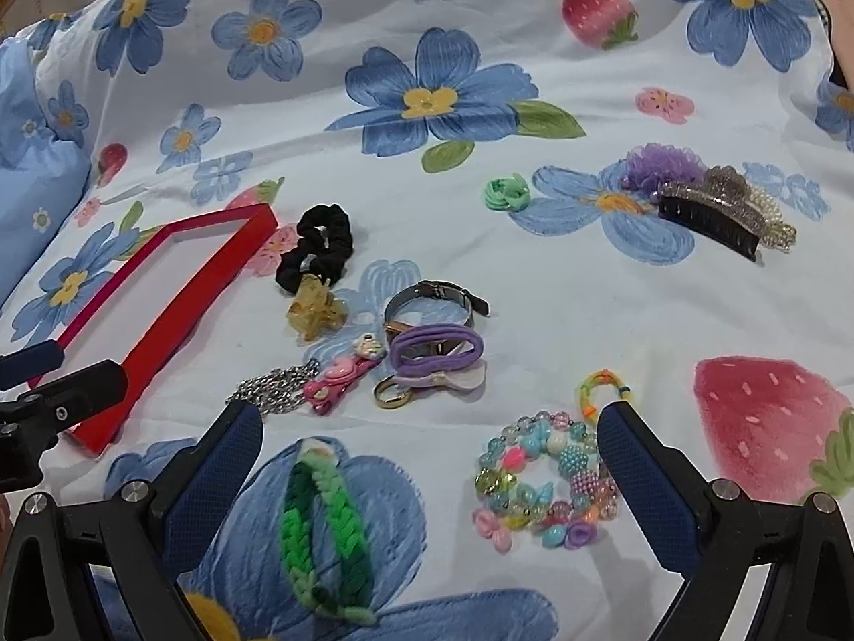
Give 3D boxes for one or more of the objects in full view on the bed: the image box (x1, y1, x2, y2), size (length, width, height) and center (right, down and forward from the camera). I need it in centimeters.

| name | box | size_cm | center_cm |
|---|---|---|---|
| green braided bracelet | [280, 440, 377, 626] | [8.5, 3.8, 1.6] | [-4.3, 9.4, 16.2] |

